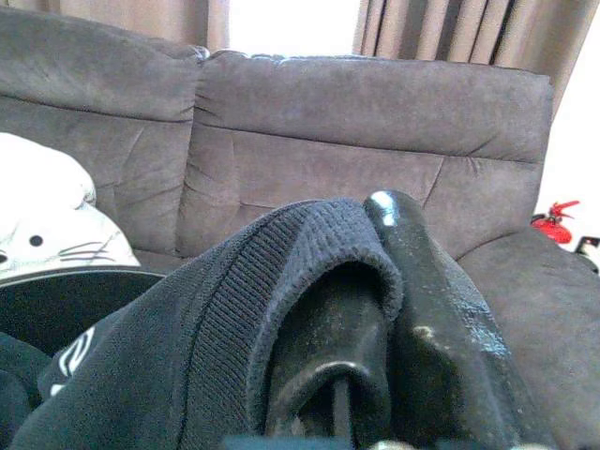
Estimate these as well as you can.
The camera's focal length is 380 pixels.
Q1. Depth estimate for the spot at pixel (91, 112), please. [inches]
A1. About 33.9 inches

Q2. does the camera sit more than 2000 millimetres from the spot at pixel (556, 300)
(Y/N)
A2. N

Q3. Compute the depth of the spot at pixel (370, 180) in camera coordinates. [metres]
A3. About 0.856 metres

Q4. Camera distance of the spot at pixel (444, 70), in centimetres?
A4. About 87.6 centimetres

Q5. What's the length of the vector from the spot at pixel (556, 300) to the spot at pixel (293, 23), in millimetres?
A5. About 931 millimetres

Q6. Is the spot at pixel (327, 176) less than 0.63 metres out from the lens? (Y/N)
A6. N

